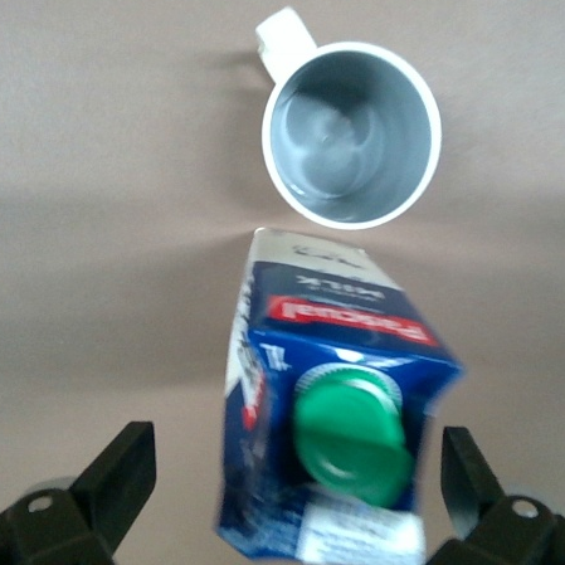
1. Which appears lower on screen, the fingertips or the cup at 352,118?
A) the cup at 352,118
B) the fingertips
B
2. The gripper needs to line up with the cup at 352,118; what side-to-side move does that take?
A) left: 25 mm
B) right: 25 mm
B
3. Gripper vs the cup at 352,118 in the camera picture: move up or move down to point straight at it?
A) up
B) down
A
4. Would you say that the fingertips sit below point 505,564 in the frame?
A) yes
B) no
B
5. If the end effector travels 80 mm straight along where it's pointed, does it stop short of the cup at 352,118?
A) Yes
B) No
A
